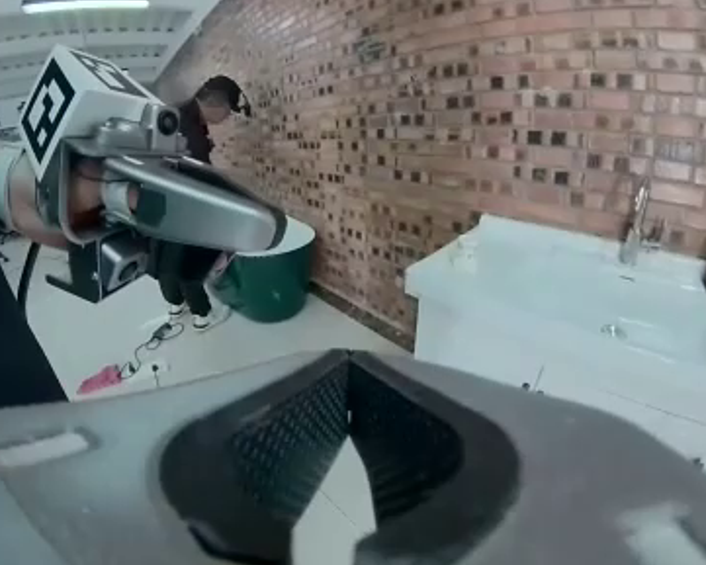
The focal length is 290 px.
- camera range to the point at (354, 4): 97.6cm
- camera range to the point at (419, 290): 77.8cm
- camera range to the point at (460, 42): 78.0cm
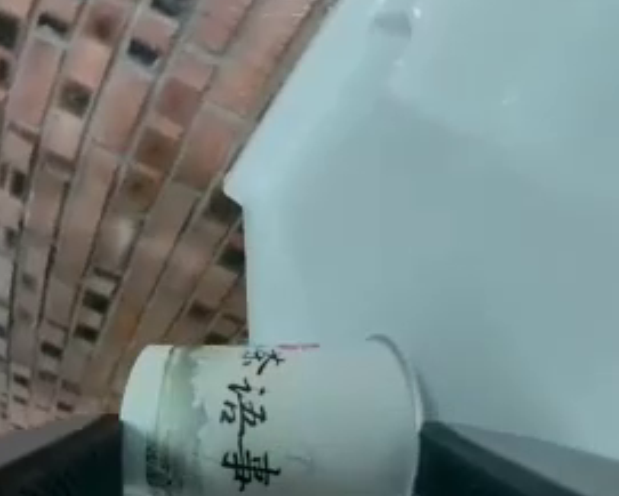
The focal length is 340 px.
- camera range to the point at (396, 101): 28.6cm
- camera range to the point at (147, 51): 35.3cm
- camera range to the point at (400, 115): 27.4cm
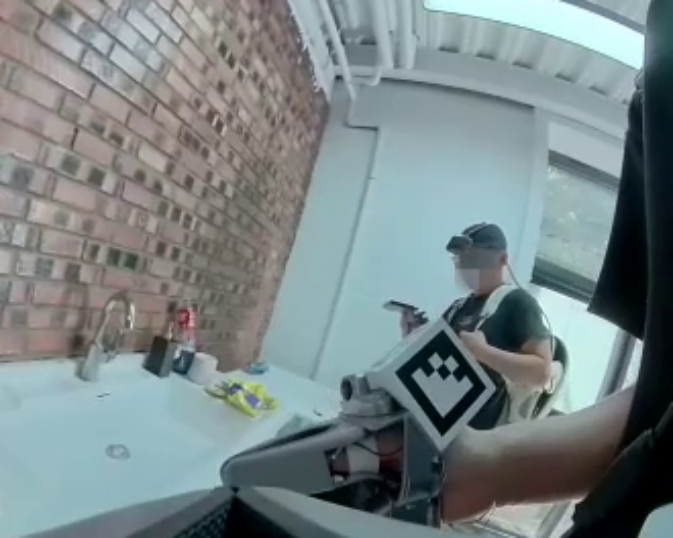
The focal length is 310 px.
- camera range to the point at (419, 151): 201.2cm
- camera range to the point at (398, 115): 207.4cm
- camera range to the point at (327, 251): 197.8cm
